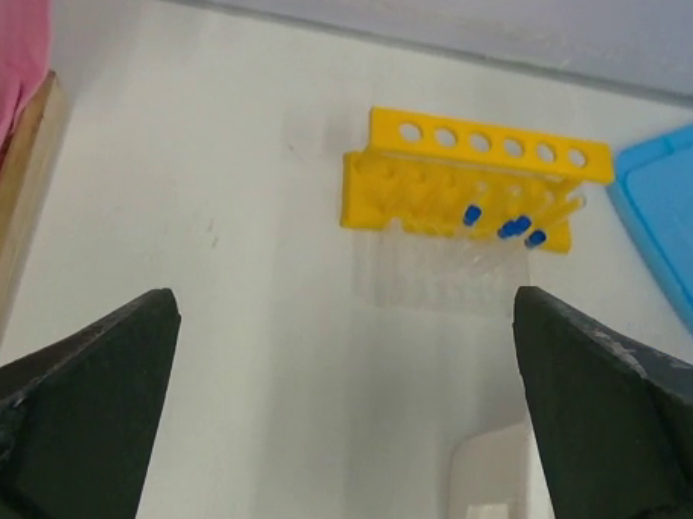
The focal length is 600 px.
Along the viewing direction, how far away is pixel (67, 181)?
51 centimetres
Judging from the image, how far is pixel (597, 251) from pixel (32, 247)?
53 centimetres
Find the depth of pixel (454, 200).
57 centimetres
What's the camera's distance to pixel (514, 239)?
52 centimetres
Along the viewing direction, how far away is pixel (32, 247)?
49 centimetres
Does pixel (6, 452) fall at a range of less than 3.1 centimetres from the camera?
No
